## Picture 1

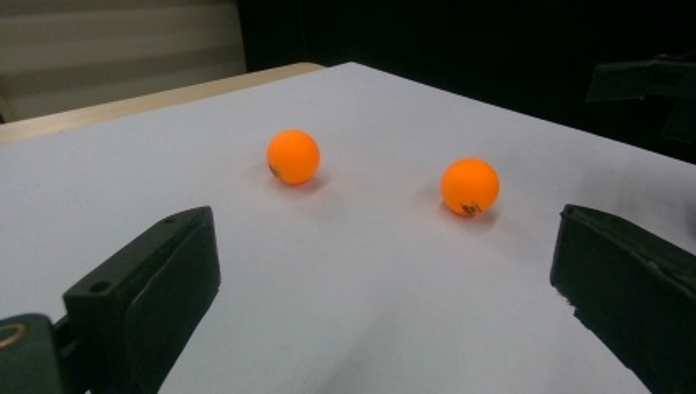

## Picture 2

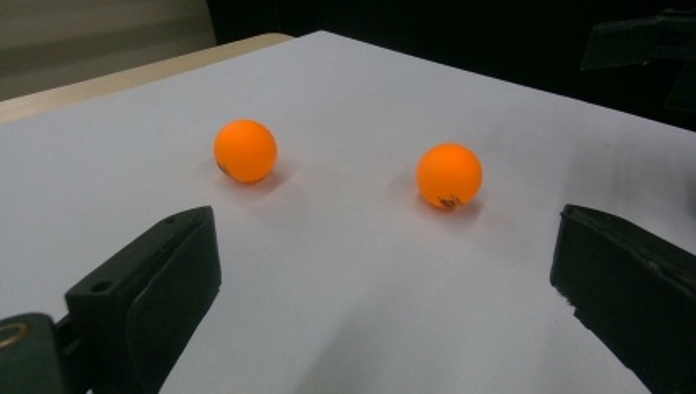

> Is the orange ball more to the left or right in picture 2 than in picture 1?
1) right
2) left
1)
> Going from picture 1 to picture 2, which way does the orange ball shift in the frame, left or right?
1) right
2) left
1)
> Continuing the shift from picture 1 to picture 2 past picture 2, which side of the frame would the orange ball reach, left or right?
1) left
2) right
2)
